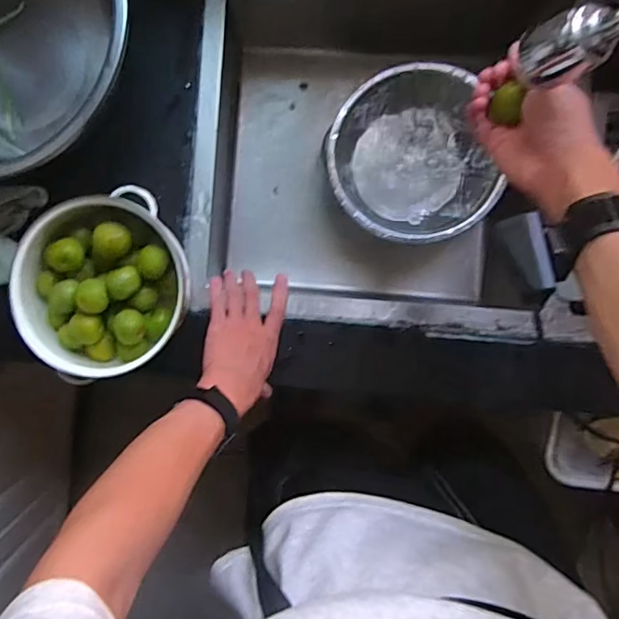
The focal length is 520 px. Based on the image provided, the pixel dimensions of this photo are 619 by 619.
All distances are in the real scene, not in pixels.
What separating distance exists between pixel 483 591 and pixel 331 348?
11.23 inches

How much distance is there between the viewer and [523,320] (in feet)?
2.16

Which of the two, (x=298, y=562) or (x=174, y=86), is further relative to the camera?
(x=174, y=86)

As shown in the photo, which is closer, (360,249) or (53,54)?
(53,54)

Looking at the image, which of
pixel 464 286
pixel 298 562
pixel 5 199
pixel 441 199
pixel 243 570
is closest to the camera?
pixel 298 562

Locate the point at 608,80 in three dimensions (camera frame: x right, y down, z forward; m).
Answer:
(0.394, -0.313, 0.789)

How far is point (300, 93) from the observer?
80.8 centimetres

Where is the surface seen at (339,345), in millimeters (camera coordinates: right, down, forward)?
(31, 43, 653)

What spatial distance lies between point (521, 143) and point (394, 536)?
0.37 meters

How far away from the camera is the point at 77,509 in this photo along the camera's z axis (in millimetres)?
360

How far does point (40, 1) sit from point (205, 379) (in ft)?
1.67

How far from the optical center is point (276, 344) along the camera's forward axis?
615 mm

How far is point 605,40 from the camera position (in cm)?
40.5

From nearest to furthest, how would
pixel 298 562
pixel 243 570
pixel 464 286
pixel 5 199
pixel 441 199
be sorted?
pixel 298 562 → pixel 243 570 → pixel 5 199 → pixel 441 199 → pixel 464 286

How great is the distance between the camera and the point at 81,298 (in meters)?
0.55

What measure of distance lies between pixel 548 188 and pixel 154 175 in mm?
420

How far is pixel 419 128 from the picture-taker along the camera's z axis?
2.409ft

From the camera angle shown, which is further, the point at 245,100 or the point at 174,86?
the point at 245,100

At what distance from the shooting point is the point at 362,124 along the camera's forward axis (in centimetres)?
73.4

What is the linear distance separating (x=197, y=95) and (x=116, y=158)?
0.13 meters

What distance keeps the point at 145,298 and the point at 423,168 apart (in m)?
0.41

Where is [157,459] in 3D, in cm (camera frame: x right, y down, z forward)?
(-12.4, 12.0, 40.9)

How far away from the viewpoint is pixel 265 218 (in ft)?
2.69
